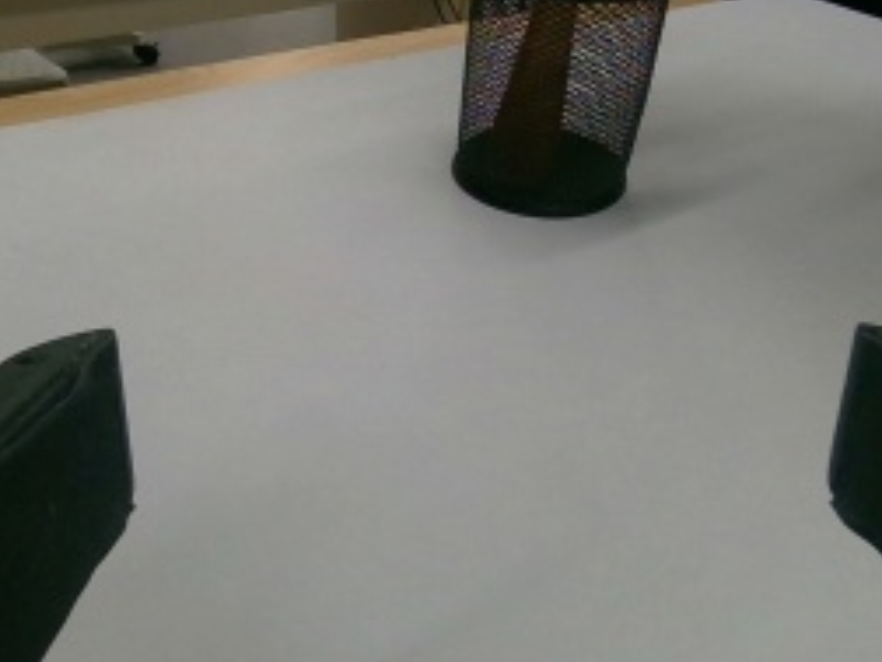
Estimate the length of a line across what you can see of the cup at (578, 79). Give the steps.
Real size ≈ 7.8 cm
Edges: (462, 71), (647, 84)
Size in pixels = √((647 − 462)² + (84 − 71)²) = 185 px
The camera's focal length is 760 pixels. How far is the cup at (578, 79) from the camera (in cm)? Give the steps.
Depth = focal length × real size / size in pixels = 760 × 7.8 / 185 = 32.0 cm
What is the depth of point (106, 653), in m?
0.174
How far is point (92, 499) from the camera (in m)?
0.082
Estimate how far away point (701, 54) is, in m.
0.515
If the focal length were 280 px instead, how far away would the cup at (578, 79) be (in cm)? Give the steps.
Depth = focal length × real size / size in pixels = 280 × 7.8 / 185 = 11.8 cm
